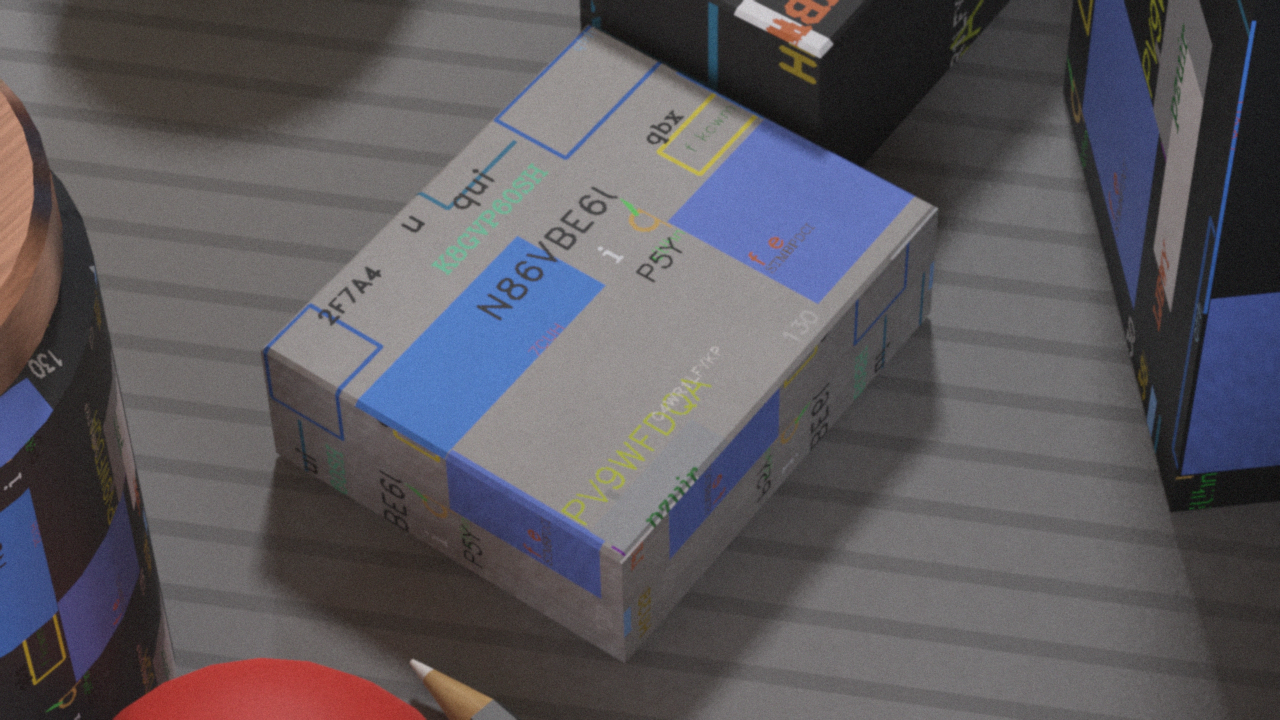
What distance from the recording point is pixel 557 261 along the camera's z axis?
0.578 meters

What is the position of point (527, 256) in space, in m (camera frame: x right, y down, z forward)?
(-0.018, -0.016, 0.579)

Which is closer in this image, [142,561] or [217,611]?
[142,561]

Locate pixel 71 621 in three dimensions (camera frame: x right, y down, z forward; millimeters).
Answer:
(-76, 35, 499)

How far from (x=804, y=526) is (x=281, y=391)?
0.084m

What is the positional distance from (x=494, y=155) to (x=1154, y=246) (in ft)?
0.346

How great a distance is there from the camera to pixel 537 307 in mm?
572

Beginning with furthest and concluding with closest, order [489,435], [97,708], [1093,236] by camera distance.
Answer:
[1093,236]
[489,435]
[97,708]

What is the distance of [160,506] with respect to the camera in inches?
23.01

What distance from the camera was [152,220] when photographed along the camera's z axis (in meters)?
0.621

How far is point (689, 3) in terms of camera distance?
0.598m

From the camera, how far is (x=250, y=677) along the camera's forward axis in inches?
19.67

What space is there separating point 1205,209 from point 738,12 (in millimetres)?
95

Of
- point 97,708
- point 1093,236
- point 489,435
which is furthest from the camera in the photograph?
point 1093,236

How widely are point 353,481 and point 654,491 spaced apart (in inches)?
2.17

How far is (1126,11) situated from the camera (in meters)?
0.574

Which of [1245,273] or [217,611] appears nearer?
[1245,273]

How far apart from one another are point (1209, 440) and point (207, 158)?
0.179m

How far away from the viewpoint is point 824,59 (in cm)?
58.9

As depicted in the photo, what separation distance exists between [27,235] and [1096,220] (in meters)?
0.217

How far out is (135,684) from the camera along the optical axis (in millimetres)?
527

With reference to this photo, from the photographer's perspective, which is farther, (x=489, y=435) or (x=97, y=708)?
(x=489, y=435)

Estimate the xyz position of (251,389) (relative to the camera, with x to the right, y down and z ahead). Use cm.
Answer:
(-6.3, 0.5, 59.9)
